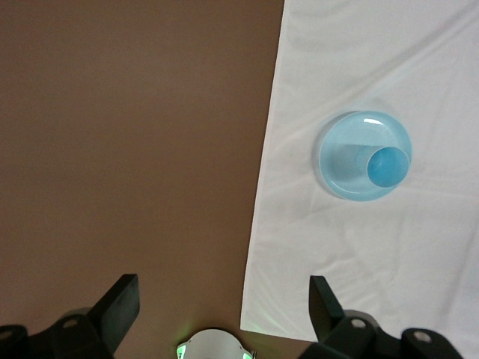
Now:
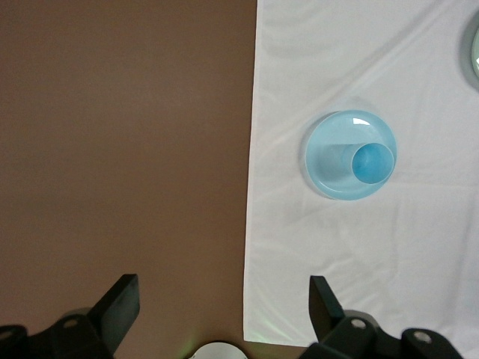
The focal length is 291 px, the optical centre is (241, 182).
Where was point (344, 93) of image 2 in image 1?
[365, 93]
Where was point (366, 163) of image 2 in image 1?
[380, 166]
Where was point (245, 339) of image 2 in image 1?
[242, 328]
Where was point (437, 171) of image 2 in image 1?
[448, 179]
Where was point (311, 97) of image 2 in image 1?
[331, 94]
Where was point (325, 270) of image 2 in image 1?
[327, 268]
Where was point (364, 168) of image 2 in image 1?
[378, 171]
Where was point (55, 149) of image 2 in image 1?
[64, 125]
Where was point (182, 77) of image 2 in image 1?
[201, 62]
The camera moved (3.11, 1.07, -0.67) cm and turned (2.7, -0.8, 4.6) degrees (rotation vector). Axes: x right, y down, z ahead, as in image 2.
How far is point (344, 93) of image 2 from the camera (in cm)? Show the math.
Match in image 1: (365, 93)
Lens distortion: small
Without the rotation = (365, 93) rotated by (-2.7, 0.8, -4.6) degrees = (361, 98)
Parallax in x = 361 - 344 = 17 px
Pixels from centre = 361 - 241 = 120 px
Depth = (focal length * move right - pixels from centre * move ahead) / parallax = (291 * 3.11 - 120 * (-0.67)) / 17 = (905.01 - (-80.4)) / 17 = 985.41 / 17 = 58.0 cm
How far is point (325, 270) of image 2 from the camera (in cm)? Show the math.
Match in image 1: (327, 268)
Lens distortion: small
Without the rotation = (327, 268) rotated by (-2.7, 0.8, -4.6) degrees = (340, 276)
Parallax in x = 340 - 325 = 15 px
Pixels from centre = 340 - 241 = 99 px
Depth = (focal length * move right - pixels from centre * move ahead) / parallax = (291 * 3.11 - 99 * (-0.67)) / 15 = (905.01 - (-66.33)) / 15 = 971.34 / 15 = 64.8 cm
